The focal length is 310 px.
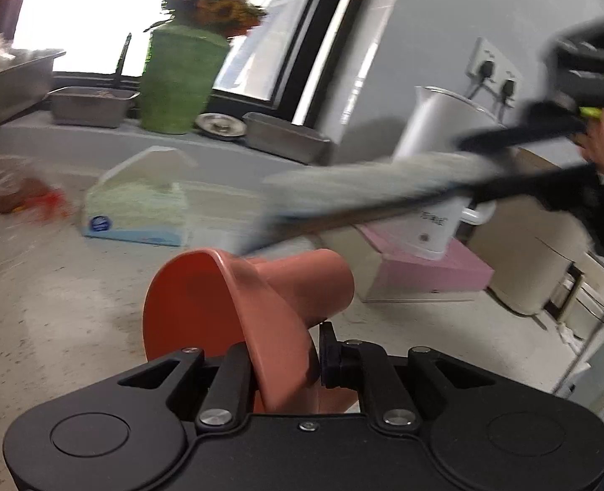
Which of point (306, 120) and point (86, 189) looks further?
point (306, 120)

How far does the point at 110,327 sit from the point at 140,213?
0.144 metres

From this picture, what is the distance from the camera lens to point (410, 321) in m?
0.377

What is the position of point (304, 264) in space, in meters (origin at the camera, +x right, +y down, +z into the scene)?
(0.001, 0.009, 0.155)

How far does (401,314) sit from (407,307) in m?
0.025

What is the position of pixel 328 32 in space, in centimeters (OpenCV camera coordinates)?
(4.7, -39.7, 48.0)

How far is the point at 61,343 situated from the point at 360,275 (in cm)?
34.0

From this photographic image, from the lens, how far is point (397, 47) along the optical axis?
1.295 ft

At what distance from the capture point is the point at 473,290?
1.529ft

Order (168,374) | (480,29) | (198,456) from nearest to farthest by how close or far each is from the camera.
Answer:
1. (198,456)
2. (168,374)
3. (480,29)

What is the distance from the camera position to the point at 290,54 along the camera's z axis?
52.5 centimetres

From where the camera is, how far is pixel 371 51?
15.65 inches

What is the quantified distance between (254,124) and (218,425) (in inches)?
17.08

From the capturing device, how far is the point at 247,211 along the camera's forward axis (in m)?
0.462

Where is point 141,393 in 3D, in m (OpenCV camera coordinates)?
(-0.039, 0.035, 0.062)

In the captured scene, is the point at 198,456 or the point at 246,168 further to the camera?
the point at 246,168

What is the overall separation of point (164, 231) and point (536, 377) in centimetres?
55.9

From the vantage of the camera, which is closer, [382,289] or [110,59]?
[382,289]

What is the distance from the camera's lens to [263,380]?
0.087 meters

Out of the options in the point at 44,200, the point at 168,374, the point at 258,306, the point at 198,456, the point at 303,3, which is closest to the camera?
the point at 198,456

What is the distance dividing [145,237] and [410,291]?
34.6cm

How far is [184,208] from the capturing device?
0.346 m

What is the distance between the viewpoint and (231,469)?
0.140ft
